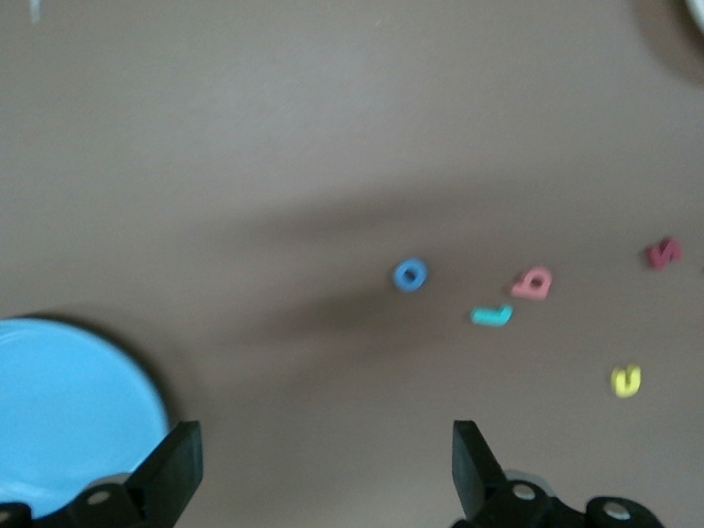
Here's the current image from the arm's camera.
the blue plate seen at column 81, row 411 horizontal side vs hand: left
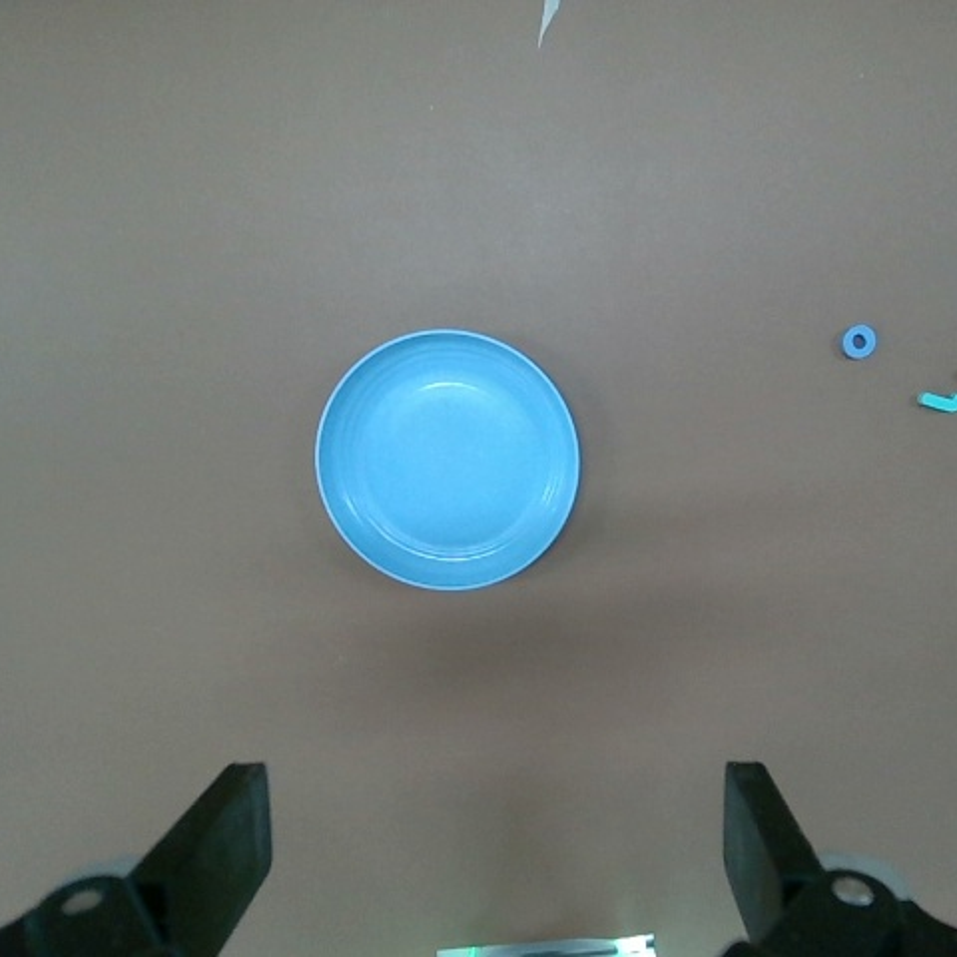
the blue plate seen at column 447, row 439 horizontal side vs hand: left
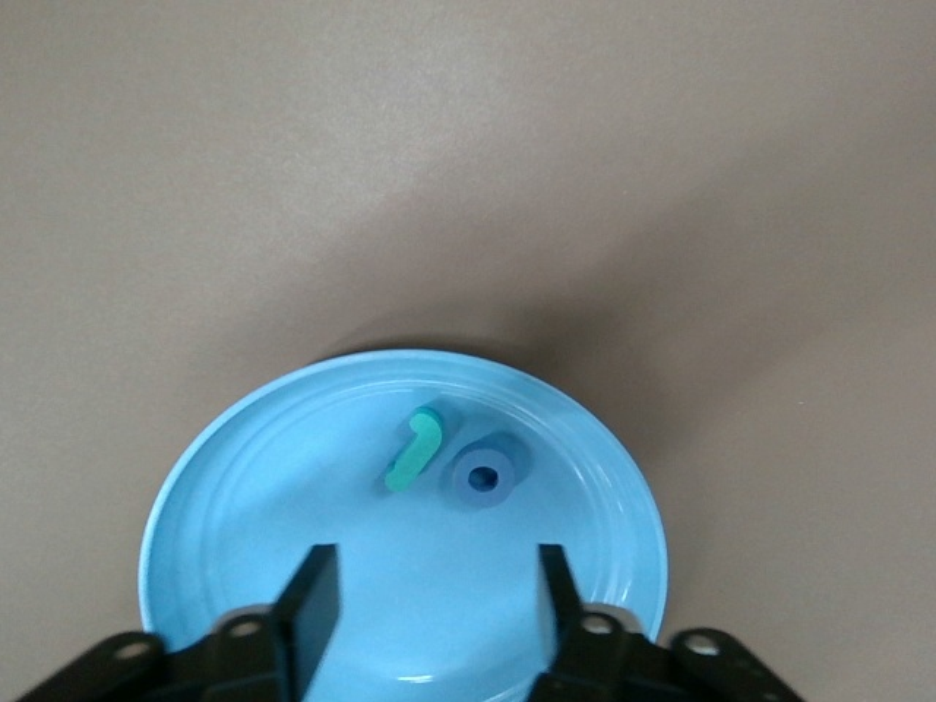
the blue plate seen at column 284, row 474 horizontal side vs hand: left
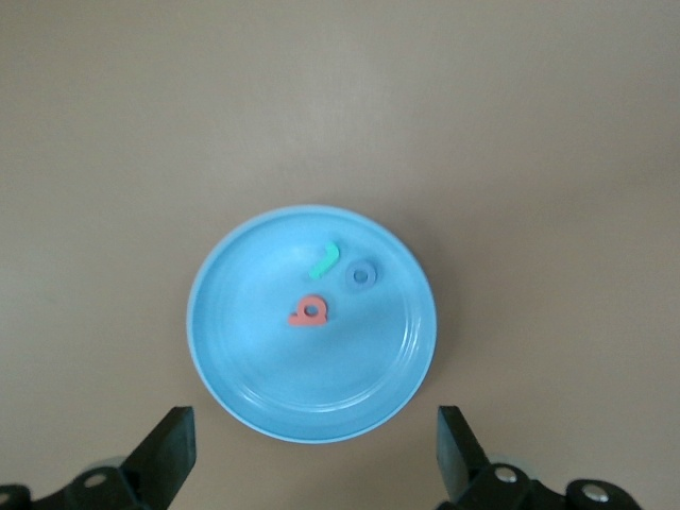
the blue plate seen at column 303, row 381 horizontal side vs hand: left
